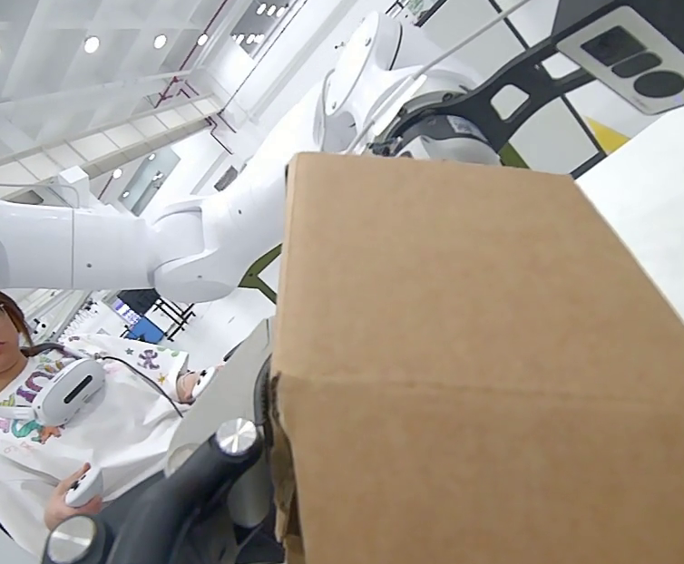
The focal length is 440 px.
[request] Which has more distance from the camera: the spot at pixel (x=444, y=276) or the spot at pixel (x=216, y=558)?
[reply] The spot at pixel (x=444, y=276)
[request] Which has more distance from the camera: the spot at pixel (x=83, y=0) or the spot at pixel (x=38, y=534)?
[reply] The spot at pixel (x=83, y=0)
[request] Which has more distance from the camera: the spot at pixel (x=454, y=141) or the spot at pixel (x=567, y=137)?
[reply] The spot at pixel (x=567, y=137)
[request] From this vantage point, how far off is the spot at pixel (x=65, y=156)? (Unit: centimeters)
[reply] 518 centimeters
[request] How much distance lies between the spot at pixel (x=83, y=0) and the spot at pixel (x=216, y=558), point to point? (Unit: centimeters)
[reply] 624 centimeters
